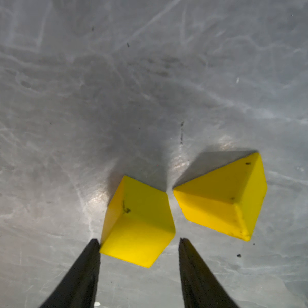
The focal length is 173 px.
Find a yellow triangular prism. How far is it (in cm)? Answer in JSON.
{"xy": [222, 197], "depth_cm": 8.8}
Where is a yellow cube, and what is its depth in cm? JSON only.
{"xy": [137, 221], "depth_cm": 8.2}
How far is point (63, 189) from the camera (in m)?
0.110
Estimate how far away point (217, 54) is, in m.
0.082
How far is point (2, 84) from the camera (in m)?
0.085
